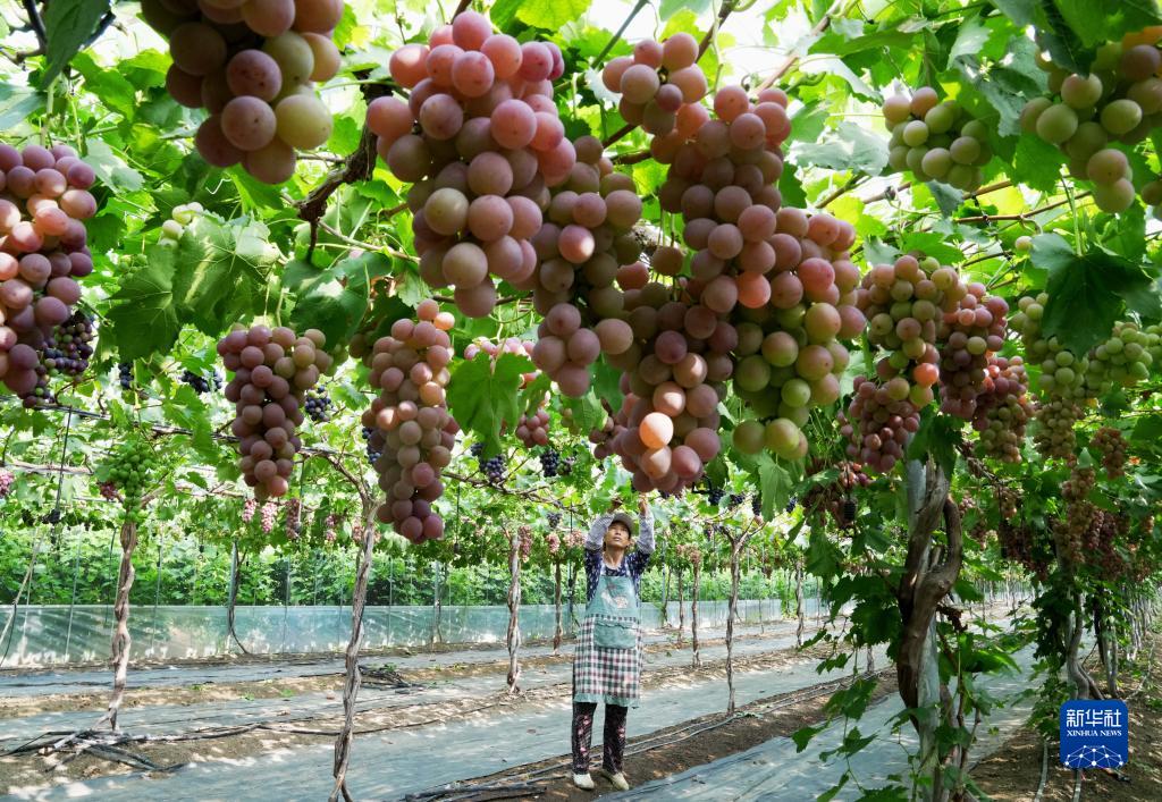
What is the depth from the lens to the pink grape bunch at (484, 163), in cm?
83.3
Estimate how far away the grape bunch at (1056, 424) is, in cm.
341.6
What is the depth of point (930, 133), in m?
1.44
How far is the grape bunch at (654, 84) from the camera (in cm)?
102.3
